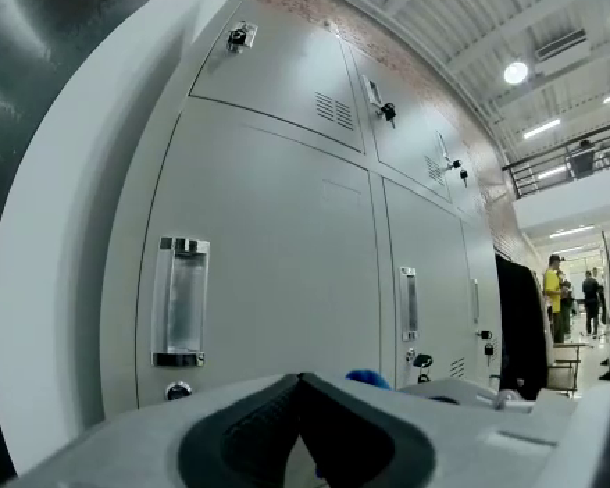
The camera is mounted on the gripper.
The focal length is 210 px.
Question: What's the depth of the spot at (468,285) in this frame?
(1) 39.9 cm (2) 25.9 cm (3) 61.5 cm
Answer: 1

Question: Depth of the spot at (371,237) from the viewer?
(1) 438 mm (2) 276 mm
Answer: 2

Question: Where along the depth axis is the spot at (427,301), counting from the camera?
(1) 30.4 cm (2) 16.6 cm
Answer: 1

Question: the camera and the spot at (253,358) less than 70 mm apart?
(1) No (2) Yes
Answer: 1

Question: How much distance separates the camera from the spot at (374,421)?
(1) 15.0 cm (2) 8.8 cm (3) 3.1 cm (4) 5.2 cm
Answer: 4

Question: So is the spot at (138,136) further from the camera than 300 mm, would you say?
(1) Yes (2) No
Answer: 2

